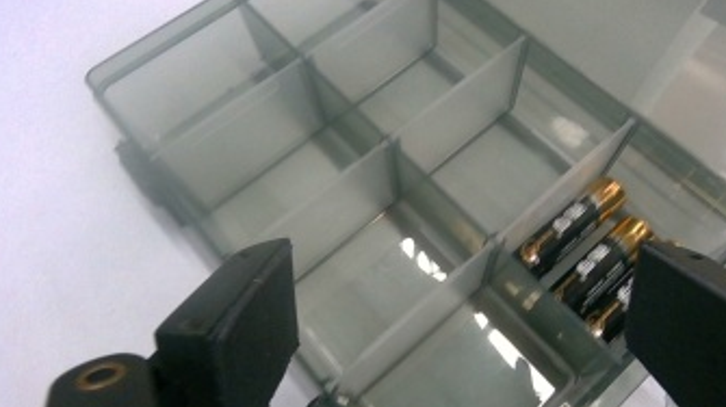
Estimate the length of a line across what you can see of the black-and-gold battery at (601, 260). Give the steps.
True size ≈ 1.3 cm
Opposite edges: (592, 251), (620, 278)
Size in the image = √((620 - 592)² + (278 - 251)²) = 39 px
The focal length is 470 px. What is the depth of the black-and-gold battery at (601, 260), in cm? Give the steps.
Depth = focal length · true size / size in the image = 470 · 1.3 / 39 = 15.7 cm
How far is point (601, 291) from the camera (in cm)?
16.0
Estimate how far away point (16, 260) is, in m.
0.19
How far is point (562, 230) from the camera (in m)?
0.17
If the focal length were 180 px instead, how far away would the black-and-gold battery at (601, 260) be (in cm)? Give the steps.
Depth = focal length · true size / size in the image = 180 · 1.3 / 39 = 6.0 cm
